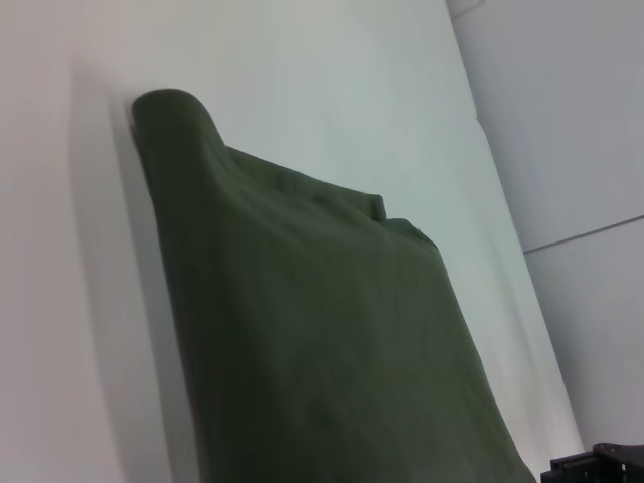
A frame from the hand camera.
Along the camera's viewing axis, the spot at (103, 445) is 20.1 cm out.
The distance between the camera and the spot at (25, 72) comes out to 22.3 cm.
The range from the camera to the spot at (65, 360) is 20.0 cm.
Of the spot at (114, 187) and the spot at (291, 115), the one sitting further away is the spot at (291, 115).
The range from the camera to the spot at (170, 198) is 25.5 cm.
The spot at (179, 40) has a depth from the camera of 31.2 cm.
